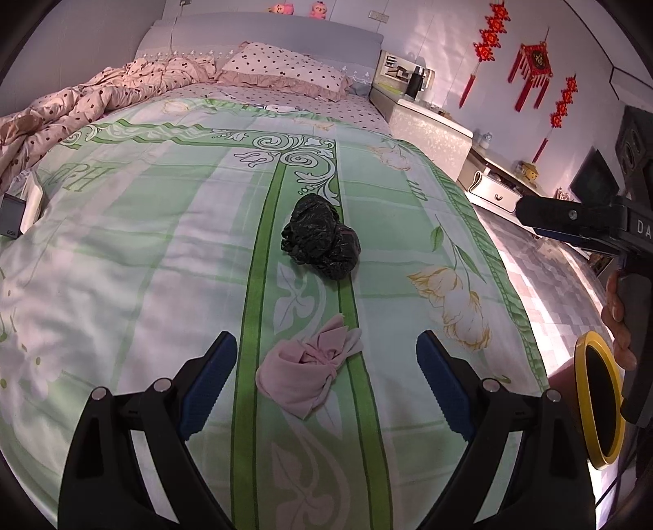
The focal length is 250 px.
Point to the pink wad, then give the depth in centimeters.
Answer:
(309, 374), 14.0 centimeters

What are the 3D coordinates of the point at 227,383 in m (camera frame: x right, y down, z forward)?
(-0.071, 0.084, 0.153)

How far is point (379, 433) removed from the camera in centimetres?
14.6

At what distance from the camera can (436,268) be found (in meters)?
0.277

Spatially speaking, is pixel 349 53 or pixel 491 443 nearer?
pixel 491 443

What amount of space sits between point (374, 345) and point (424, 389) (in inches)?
2.28

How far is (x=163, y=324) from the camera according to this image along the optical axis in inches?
6.60

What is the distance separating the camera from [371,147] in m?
0.497

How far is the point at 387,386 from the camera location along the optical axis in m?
0.175

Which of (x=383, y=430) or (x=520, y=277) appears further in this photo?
(x=520, y=277)

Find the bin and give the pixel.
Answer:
[600,400]

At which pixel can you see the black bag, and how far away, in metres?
[322, 241], 0.217 metres

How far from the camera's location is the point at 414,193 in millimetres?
399

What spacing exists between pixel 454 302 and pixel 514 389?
0.121 metres

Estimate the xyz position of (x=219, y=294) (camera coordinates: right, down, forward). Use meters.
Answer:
(-0.094, 0.026, 0.204)

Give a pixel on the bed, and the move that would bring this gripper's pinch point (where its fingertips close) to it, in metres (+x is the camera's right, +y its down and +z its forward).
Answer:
(122, 265), offset (-0.204, -0.034, 0.057)

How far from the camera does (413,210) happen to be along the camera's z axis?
0.356m

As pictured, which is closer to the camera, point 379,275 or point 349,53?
point 379,275

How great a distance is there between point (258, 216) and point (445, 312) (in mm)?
234

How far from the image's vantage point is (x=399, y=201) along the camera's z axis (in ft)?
1.204

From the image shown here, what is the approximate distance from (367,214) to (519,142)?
9.567ft
